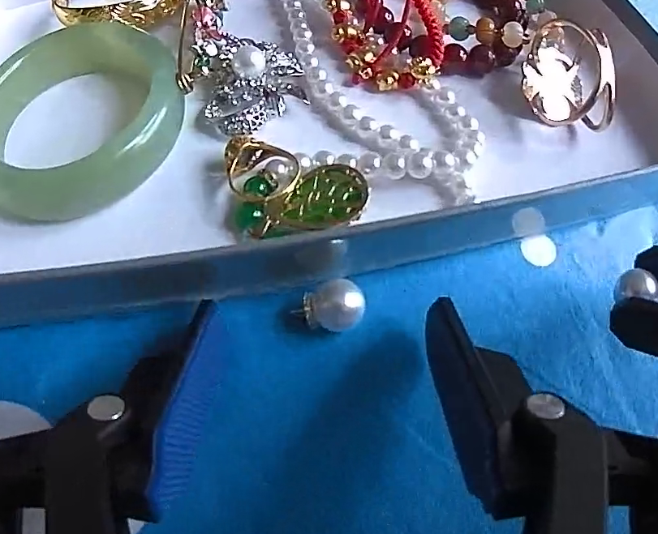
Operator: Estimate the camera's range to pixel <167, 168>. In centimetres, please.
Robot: 15.0
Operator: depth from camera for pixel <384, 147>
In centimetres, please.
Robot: 15.8
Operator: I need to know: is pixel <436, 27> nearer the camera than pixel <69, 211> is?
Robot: No.
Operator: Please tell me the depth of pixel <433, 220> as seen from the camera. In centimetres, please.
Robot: 11.8
